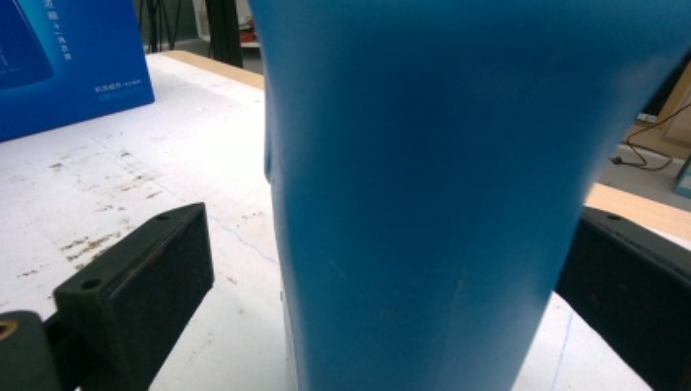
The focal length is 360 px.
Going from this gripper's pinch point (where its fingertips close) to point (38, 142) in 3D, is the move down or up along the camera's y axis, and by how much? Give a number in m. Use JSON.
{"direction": "up", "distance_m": 0.055}

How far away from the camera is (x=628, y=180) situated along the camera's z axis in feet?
5.52

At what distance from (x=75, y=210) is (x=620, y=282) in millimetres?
300

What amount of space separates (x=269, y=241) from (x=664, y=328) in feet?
0.65

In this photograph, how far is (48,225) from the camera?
232 mm

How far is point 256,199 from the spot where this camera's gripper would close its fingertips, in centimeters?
17.3

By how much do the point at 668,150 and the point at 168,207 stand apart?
243.6cm

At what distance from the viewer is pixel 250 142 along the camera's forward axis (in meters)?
0.35

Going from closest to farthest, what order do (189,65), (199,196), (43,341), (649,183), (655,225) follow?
(43,341) < (199,196) < (655,225) < (189,65) < (649,183)

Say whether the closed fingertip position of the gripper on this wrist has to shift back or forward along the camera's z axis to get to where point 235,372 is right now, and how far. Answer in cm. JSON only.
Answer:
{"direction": "forward", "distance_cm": 4.5}

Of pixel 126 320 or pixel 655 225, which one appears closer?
pixel 126 320

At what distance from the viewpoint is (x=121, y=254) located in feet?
0.22

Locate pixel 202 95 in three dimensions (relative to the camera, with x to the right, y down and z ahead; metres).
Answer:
(-0.180, -0.126, 0.447)

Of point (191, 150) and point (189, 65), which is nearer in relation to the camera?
point (191, 150)

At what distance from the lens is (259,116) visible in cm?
40.1

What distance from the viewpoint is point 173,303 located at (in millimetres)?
76

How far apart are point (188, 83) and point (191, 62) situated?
13.3 centimetres

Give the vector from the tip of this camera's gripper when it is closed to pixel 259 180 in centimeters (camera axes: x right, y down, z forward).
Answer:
(-7.8, -1.9, 17.7)

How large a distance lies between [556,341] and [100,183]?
0.33 meters

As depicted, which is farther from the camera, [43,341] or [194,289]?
[194,289]

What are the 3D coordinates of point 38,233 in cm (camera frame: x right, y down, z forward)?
(-19.7, 2.5, 22.6)

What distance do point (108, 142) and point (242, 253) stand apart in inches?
8.38

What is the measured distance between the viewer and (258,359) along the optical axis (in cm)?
16.3

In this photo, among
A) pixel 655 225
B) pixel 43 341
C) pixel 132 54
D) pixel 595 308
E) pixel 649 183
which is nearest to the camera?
pixel 43 341

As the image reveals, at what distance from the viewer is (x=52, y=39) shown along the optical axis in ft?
1.05

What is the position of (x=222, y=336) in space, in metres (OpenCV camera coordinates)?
(-0.060, 0.069, 0.172)

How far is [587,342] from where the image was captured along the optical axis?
17.8 cm
